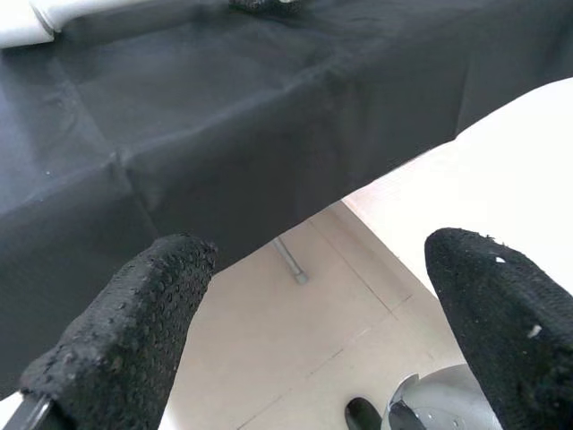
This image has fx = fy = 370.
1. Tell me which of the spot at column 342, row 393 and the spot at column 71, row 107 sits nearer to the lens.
spot at column 71, row 107
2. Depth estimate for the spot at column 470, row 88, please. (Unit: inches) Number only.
12.2
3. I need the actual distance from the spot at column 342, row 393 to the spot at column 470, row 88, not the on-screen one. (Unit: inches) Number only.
29.0
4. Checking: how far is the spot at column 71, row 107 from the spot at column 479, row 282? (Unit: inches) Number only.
9.1
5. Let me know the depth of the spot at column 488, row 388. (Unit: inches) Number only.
2.9
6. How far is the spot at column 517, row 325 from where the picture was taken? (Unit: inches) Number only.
2.6
